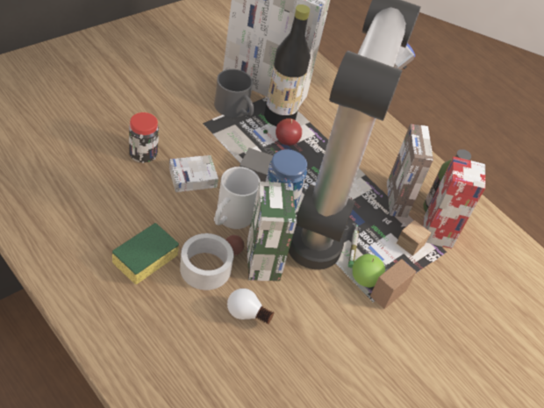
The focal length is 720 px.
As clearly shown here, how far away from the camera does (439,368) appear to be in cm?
131.1

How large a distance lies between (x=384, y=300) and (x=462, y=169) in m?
0.296

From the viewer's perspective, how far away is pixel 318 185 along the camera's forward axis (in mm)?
1290

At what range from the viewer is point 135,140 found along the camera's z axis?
147.9 centimetres

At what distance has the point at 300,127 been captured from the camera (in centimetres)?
160.5

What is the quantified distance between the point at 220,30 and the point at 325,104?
0.363m

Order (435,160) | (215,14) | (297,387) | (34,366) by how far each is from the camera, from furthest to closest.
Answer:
(34,366) → (215,14) → (435,160) → (297,387)

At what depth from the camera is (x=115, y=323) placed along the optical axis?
4.187ft

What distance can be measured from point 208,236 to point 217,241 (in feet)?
0.064

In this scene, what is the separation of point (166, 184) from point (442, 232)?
58.2cm

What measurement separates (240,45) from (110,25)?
1.239 ft

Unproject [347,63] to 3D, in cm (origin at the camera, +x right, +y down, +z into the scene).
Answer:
(11.7, -21.7, 110.2)

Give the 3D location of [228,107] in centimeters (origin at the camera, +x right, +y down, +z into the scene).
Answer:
(-9.9, -22.1, 164.1)

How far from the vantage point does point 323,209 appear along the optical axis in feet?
4.305

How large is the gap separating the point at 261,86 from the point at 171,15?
0.361 meters

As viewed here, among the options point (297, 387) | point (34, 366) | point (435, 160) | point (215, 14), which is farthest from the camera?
point (34, 366)

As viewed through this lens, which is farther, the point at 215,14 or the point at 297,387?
the point at 215,14

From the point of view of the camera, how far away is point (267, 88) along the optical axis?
1.708 metres

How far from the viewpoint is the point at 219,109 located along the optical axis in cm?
165.7

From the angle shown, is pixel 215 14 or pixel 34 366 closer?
pixel 215 14

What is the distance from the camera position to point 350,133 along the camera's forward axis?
1171mm

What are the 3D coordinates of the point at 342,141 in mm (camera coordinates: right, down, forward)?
(118, -104, 1188)
